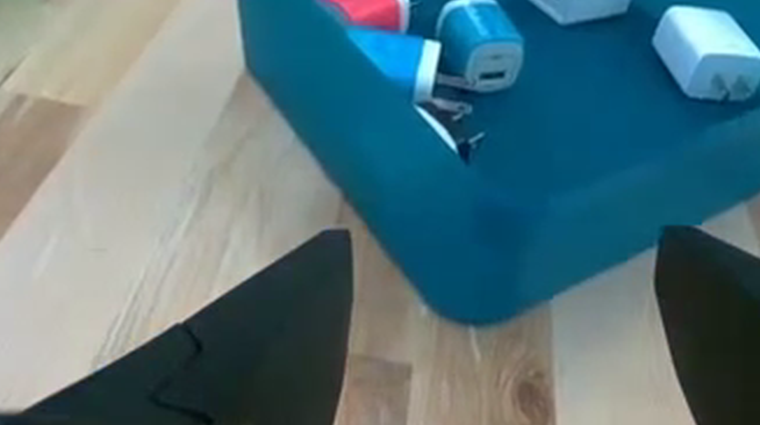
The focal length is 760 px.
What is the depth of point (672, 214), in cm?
27.1
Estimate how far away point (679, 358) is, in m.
0.098
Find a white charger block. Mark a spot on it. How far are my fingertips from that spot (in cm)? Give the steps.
Where the fingertips would meet: at (516, 261), depth ≈ 11.0 cm
White charger block: at (712, 56), depth ≈ 35.9 cm
Ahead = object depth - fingertip depth = 35.9 - 11.0 = 24.9 cm
Right of the fingertips ≈ 11.7 cm
Down from the fingertips ≈ -5.4 cm
Straight-line distance = sqrt(ahead^2 + right^2 + down^2) = sqrt(24.9^2 + 11.7^2 + (-5.4)^2) = 28.0 cm
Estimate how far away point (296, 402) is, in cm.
7.9
